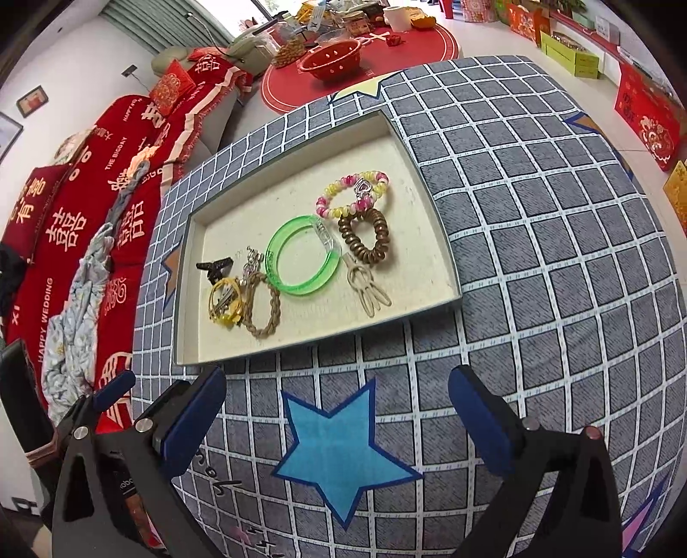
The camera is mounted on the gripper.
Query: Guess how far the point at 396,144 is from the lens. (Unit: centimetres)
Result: 23.3 cm.
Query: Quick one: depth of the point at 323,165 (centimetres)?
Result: 27.1 cm.
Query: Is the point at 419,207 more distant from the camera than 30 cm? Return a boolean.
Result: False
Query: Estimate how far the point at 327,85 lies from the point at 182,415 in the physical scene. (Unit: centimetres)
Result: 75.7 cm.
